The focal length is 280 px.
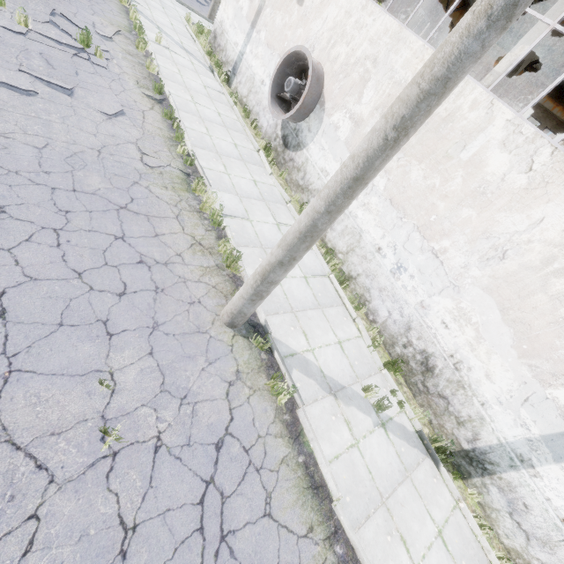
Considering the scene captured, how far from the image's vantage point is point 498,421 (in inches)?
238

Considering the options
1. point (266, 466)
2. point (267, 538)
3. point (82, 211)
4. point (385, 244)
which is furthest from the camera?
point (385, 244)

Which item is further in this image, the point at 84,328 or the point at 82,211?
the point at 82,211

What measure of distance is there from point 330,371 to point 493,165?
18.5ft

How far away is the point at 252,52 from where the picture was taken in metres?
12.2

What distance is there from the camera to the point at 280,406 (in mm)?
5117

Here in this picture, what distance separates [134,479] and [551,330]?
7.37 metres

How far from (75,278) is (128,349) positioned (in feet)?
4.71

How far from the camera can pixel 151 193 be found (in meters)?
6.50

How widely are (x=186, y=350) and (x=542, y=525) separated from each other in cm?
771

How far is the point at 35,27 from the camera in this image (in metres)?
7.79

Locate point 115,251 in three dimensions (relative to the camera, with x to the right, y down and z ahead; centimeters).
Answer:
(-303, -55, 514)

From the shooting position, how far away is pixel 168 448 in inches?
151

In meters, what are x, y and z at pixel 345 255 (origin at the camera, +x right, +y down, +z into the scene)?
(1.98, -0.85, 8.88)

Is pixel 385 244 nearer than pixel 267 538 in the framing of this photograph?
No

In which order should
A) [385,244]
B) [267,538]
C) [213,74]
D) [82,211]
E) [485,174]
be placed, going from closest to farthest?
[267,538] < [82,211] < [485,174] < [385,244] < [213,74]

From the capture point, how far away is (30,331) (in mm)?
3752

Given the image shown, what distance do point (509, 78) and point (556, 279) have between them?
680cm

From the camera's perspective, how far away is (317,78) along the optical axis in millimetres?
9125

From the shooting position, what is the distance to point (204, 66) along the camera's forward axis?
44.1 ft

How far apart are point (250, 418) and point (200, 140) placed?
843cm

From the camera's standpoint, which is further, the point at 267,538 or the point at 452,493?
the point at 452,493

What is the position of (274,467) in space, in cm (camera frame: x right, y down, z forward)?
(-12, 292, 444)
